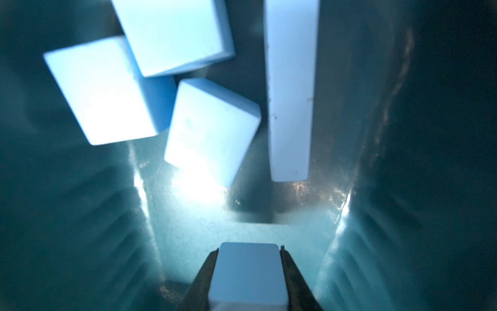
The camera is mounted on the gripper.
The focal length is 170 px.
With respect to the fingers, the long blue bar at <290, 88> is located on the right.
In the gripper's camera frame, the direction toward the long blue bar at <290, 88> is up.
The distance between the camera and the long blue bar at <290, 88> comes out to 5.7 cm.
